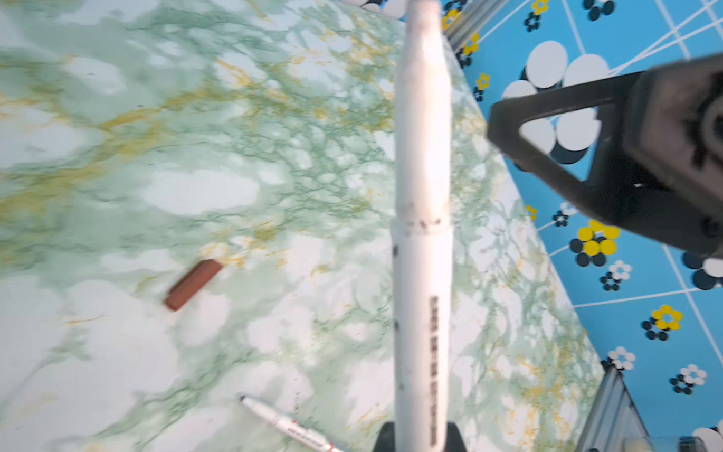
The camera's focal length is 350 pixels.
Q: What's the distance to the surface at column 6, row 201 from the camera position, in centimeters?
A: I'd estimate 24.7 centimeters.
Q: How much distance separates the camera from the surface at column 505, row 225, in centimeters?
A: Somewhere near 58.2 centimeters.
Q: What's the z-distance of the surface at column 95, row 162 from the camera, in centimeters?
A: Depth: 28.0 centimeters.
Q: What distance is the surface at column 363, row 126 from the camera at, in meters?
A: Roughly 0.460 meters.
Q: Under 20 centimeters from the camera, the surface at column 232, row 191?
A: no
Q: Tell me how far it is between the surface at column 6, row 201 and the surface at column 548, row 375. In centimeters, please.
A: It's about 59.3 centimeters.
